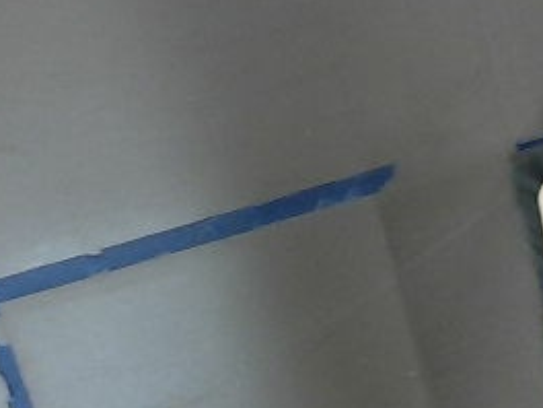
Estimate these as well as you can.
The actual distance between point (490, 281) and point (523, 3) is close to 4.6 inches.
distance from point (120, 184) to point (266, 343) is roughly 3.6 inches
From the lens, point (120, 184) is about 16.0 inches away.
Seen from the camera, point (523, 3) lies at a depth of 15.6 inches.
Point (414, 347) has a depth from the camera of 16.2 inches.
